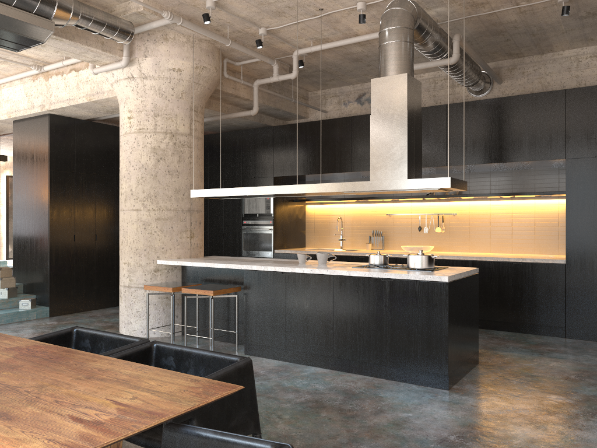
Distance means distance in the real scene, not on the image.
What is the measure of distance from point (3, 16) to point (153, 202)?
2.57 metres

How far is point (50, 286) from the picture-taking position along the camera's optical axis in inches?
302

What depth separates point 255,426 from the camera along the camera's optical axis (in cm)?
252

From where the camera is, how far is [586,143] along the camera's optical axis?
20.2ft

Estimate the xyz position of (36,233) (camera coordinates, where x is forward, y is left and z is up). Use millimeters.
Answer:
(7831, 3969, -146)

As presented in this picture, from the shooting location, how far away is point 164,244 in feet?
20.8

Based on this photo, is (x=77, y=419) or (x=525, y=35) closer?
(x=77, y=419)

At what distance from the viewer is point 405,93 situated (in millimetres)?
4795

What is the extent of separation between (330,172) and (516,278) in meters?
3.09

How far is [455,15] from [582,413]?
4.39m

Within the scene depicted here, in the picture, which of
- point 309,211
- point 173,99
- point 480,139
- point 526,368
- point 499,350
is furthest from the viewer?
point 309,211

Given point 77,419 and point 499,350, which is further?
point 499,350

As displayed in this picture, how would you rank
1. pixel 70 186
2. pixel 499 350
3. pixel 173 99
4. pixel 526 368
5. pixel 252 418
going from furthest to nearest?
1. pixel 70 186
2. pixel 173 99
3. pixel 499 350
4. pixel 526 368
5. pixel 252 418

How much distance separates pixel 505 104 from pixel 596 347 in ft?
10.2

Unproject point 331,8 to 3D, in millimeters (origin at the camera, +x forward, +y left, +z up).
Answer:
(5784, -369, 2410)

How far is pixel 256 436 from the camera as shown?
8.35 ft

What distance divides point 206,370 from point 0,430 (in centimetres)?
114

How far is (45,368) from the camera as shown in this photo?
7.33 ft

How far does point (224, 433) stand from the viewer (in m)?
1.64

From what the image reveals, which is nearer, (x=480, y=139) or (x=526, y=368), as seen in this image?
(x=526, y=368)

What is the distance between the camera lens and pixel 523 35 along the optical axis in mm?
6627

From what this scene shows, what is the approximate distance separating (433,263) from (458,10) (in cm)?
302

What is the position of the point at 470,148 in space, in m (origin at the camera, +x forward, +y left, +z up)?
(6.88, -2.29, 1.01)
